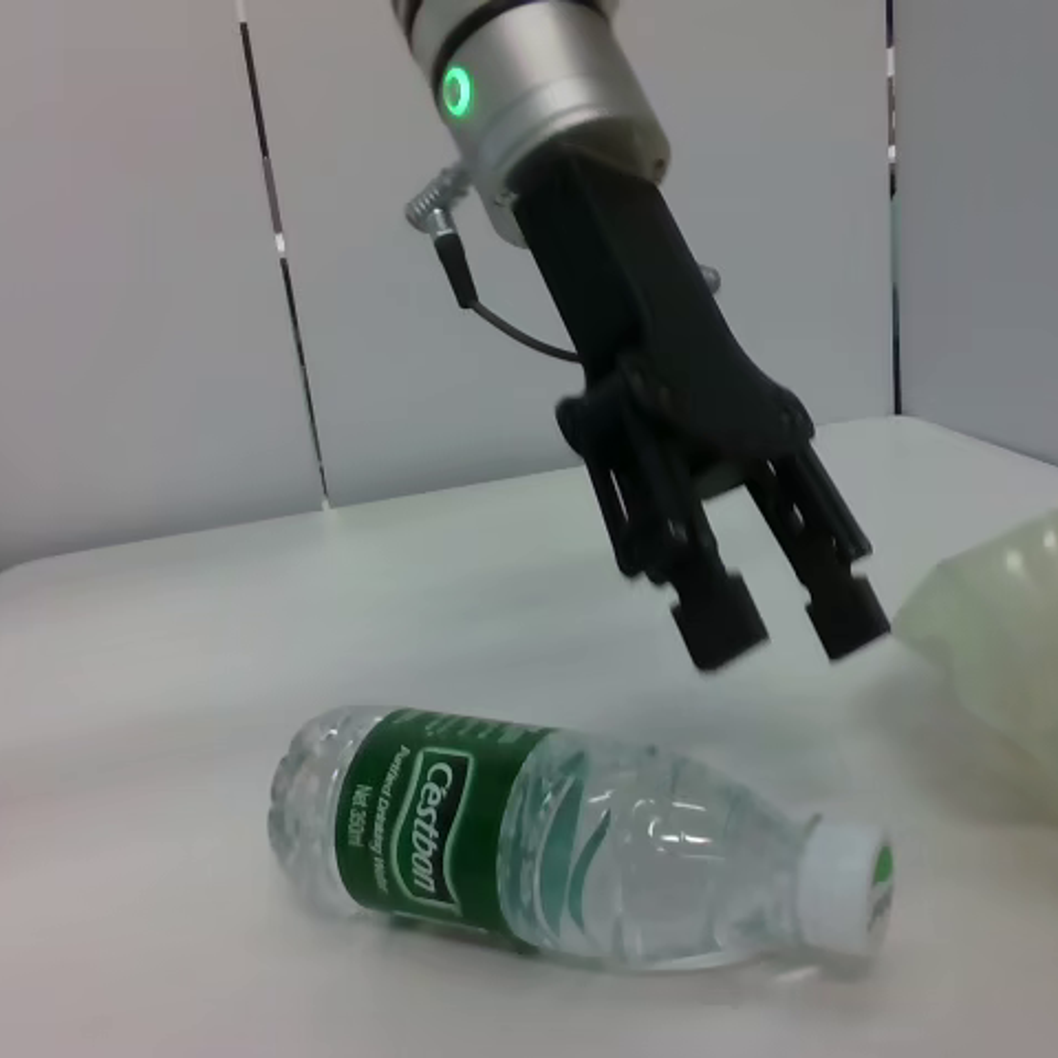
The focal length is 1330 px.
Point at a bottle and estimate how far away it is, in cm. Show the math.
Pixel: (556, 838)
Edge pixels: (271, 788), (888, 907)
Size in pixels = √((888 - 271)² + (907 - 788)²) = 628 px
Real size ≈ 18.1 cm
Distance from the camera = focal length · real size / size in pixels = 1330 · 18.1 / 628 = 38.3 cm
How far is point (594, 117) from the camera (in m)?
0.39
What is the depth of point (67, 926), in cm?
41.5
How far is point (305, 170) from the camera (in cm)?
79.4
